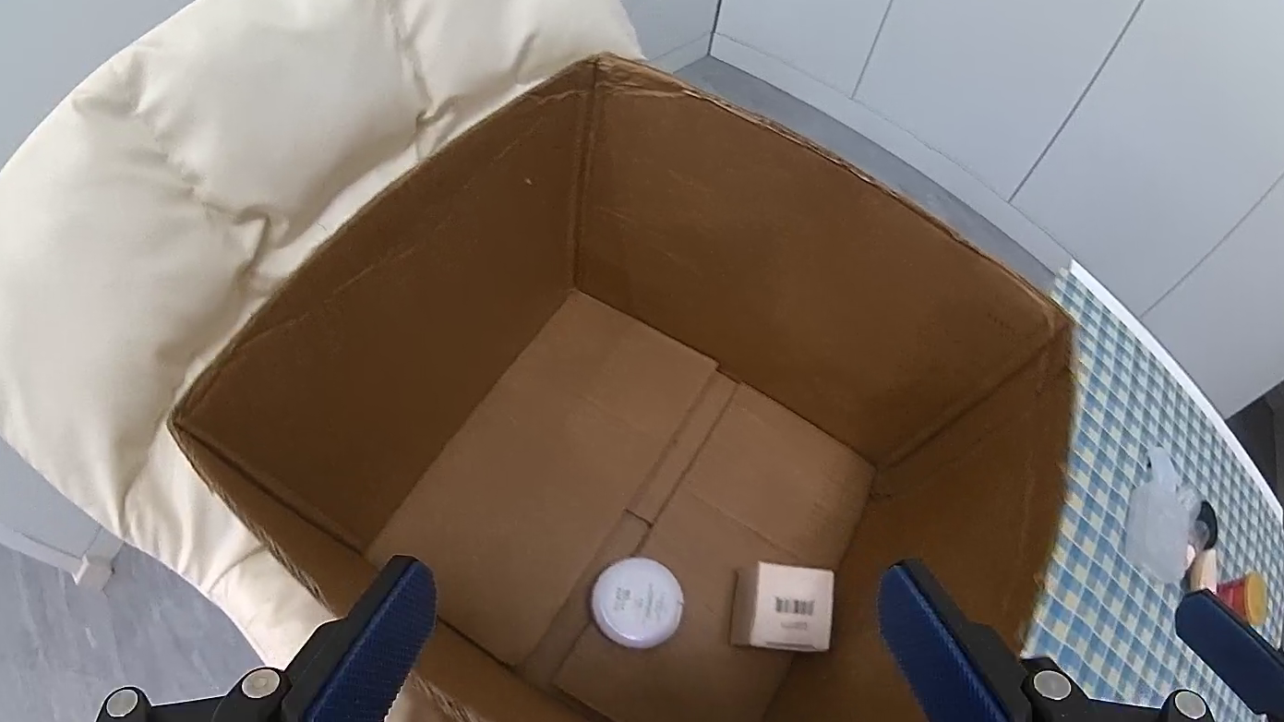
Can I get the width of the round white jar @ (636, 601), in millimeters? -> 57 mm
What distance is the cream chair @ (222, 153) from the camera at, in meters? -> 0.219 m
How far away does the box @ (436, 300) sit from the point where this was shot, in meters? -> 0.278 m
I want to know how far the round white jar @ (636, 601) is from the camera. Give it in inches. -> 13.1 in
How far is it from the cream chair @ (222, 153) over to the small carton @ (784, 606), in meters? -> 0.415 m
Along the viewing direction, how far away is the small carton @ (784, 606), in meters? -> 0.318 m
